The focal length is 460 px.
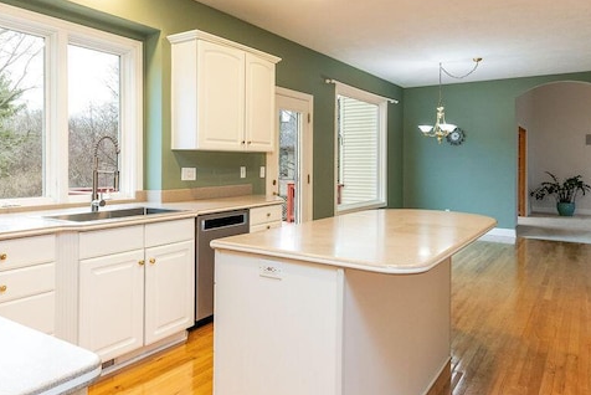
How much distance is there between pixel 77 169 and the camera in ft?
10.7

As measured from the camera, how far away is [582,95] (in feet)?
33.4

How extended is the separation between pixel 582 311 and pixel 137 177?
3.70 m

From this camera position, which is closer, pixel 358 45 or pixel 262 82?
pixel 262 82

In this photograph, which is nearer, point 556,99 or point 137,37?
point 137,37

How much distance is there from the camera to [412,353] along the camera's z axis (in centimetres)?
218

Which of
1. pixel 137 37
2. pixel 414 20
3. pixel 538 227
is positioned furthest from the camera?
pixel 538 227

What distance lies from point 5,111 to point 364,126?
5043 mm

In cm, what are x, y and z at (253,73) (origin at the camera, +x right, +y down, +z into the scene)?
(-35, -105, 388)

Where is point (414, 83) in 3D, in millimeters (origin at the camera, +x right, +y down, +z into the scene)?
(1955, -1873, 7448)

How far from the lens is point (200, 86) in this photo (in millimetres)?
3444

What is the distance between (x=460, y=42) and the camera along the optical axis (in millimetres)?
4947

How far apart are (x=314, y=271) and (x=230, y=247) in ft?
1.27

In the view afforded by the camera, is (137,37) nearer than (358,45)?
Yes

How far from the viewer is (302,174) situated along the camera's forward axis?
5248 millimetres

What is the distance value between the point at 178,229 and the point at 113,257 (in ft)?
1.60

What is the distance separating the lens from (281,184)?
502cm

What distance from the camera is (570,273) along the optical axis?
4883 mm

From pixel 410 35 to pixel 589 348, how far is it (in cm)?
326

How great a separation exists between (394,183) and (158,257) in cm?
540

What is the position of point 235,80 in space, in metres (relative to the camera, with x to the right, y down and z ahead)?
(-0.48, -0.95, 3.70)

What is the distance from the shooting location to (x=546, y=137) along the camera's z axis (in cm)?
1062

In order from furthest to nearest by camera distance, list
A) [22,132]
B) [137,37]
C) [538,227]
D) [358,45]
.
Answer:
[538,227] > [358,45] > [137,37] > [22,132]
